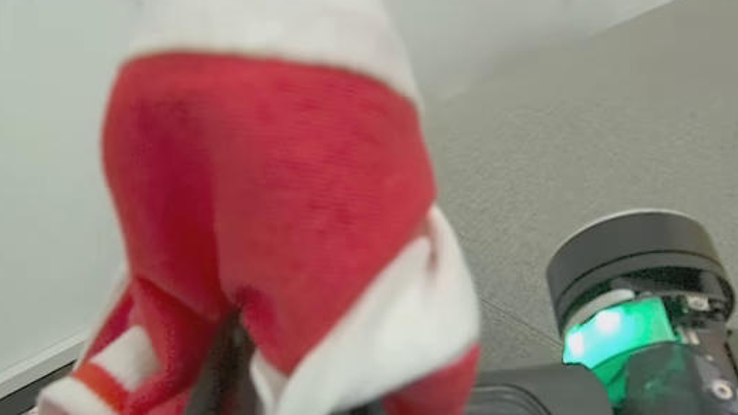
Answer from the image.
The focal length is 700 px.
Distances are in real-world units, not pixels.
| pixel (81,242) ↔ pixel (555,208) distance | 487 millimetres |
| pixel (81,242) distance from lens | 733 millimetres |
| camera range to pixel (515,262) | 534 millimetres |
